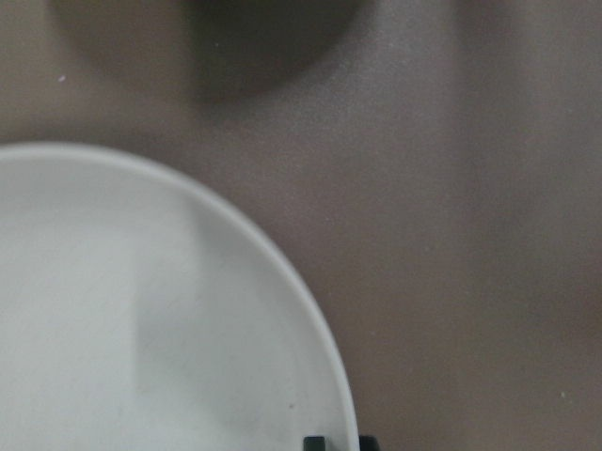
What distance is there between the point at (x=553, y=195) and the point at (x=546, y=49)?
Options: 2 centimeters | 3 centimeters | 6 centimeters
6 centimeters
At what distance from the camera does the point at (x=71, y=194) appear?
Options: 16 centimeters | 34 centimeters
16 centimeters
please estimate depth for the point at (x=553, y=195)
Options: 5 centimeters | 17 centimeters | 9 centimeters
17 centimeters
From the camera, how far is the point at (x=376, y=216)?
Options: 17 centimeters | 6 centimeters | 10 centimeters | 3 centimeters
17 centimeters
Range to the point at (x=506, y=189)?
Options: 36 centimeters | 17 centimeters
17 centimeters
